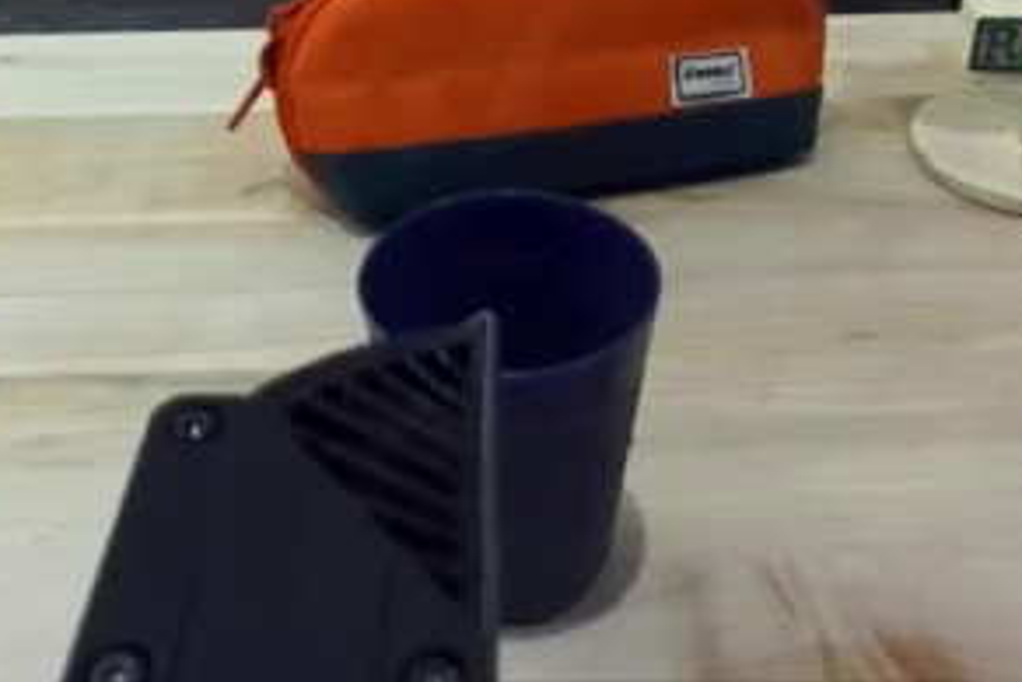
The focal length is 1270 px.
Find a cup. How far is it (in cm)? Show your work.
Location: (526, 257)
Opposite edges: (467, 196), (615, 517)
Span in the image = √((615 - 467)² + (517 - 196)²) = 353 px
Actual span ≈ 9.6 cm
Distance = focal length × actual span / span in the image = 1270 × 9.6 / 353 = 34.5 cm
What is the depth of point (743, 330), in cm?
46.5
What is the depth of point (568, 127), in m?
0.517
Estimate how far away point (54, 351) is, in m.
0.463
